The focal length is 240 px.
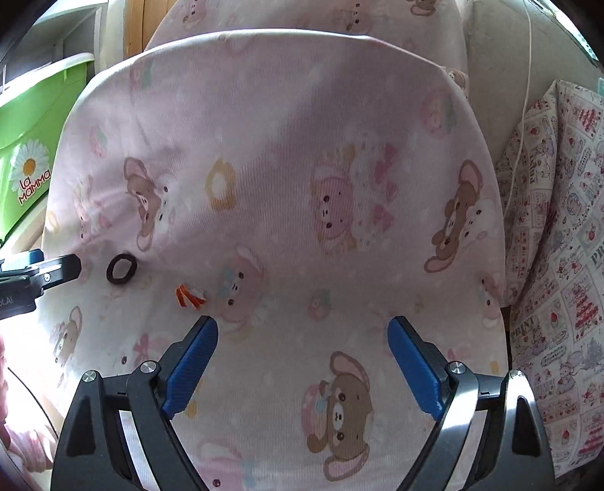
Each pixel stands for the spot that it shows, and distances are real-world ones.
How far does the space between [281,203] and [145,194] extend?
4.90 inches

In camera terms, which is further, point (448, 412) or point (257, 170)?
point (257, 170)

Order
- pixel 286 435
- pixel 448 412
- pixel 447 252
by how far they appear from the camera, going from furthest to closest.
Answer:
pixel 447 252
pixel 286 435
pixel 448 412

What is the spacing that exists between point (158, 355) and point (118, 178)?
15.5cm

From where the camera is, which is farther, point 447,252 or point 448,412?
point 447,252

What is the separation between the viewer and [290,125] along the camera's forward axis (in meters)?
0.122

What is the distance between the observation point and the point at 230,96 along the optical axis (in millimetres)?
114

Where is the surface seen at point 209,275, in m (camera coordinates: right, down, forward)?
(-0.085, 0.027, 0.203)

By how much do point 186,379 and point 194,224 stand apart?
0.122 m

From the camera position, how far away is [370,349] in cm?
17.2

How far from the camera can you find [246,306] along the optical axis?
7.55 inches

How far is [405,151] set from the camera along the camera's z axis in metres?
0.129

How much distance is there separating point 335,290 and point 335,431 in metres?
0.120

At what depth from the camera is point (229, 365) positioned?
0.153 metres

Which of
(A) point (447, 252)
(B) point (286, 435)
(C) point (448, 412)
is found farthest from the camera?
(A) point (447, 252)

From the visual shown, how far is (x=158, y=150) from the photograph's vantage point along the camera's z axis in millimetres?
144

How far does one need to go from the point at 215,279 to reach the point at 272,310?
60 mm

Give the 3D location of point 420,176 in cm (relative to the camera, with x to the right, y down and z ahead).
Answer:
(7.8, -4.6, 13.7)

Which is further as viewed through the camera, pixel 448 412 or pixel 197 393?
pixel 197 393

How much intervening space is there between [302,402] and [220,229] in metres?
0.140

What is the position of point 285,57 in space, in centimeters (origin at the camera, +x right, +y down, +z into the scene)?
(-0.9, -10.1, 9.7)

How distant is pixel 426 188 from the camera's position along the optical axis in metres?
0.141

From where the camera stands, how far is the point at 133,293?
18.4 cm
